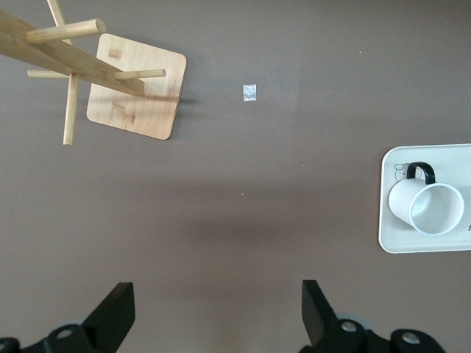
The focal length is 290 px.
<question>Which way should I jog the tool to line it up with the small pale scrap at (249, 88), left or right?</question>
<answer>My answer: right.</answer>
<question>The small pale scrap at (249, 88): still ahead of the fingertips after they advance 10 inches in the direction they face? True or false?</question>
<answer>True.</answer>
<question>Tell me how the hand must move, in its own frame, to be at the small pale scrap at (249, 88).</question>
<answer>You'd move 1.2 inches right, 7.9 inches up and 15.3 inches forward.</answer>
